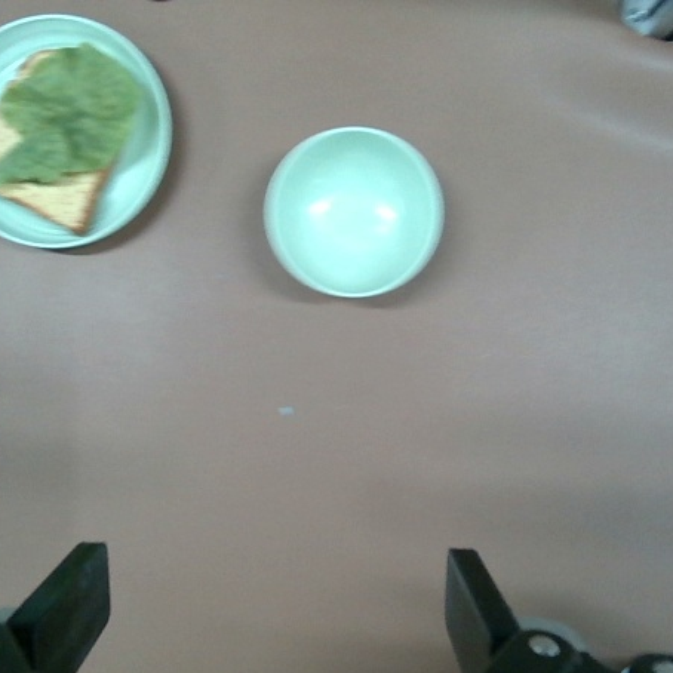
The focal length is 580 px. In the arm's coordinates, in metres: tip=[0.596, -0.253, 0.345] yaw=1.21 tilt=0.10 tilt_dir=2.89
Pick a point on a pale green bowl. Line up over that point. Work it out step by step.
Pale green bowl: pixel (355, 212)
Going straight down, the gripper lands at: (309, 437)
Gap right in the image ~ 0.045 m
Gap up in the image ~ 0.194 m
Image right, in the arm's axes = (cos(yaw), sin(yaw)) = (cos(1.21), sin(1.21)) = (0.353, 0.936)
Image up, in the arm's axes = (-sin(yaw), cos(yaw)) = (-0.936, 0.353)
Move = gap right * image right + gap up * image up = 0.045 * (0.353, 0.936) + 0.194 * (-0.936, 0.353) = (-0.166, 0.111) m
New position = tip + move = (0.596, -0.253) + (-0.166, 0.111) = (0.430, -0.142) m
Distance to move = sqrt((-0.166)**2 + 0.111**2) = 0.200 m
Lined up before the move (within 0.02 m)? 0.200 >= 0.02, so no
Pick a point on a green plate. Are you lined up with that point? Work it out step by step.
Green plate: pixel (140, 178)
Going straight down, the gripper lands at: (309, 437)
Gap right in the image ~ -0.142 m
Gap up in the image ~ 0.231 m
Image right, in the arm's axes = (cos(yaw), sin(yaw)) = (cos(1.21), sin(1.21)) = (0.353, 0.936)
Image up, in the arm's axes = (-sin(yaw), cos(yaw)) = (-0.936, 0.353)
Move = gap right * image right + gap up * image up = -0.142 * (0.353, 0.936) + 0.231 * (-0.936, 0.353) = (-0.266, -0.051) m
New position = tip + move = (0.596, -0.253) + (-0.266, -0.051) = (0.330, -0.304) m
Distance to move = sqrt((-0.266)**2 + (-0.051)**2) = 0.271 m
Lined up (within 0.02 m)? 0.271 >= 0.02, so no
